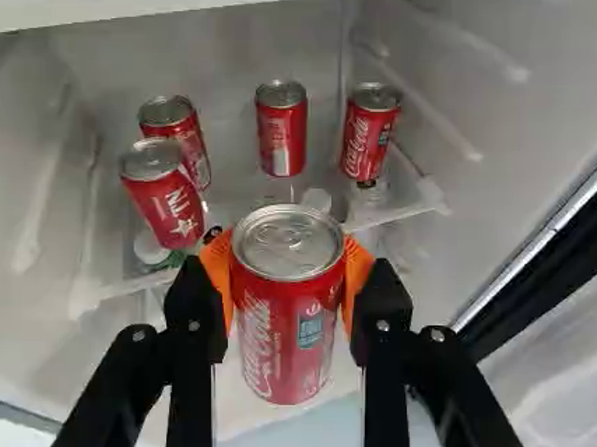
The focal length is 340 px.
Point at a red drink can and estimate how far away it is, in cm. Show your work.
Location: (280, 98)
Endpoints: (281, 81), (281, 176)
Size in pixels = 176 - 81 = 95 px
True size ≈ 11.6 cm
Distance from the camera = focal length · true size / size in pixels = 340 · 11.6 / 95 = 41.5 cm
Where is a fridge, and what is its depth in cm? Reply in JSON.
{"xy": [544, 35], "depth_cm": 23.4}
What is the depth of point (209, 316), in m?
0.127
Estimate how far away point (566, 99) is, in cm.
23.1
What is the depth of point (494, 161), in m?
0.303
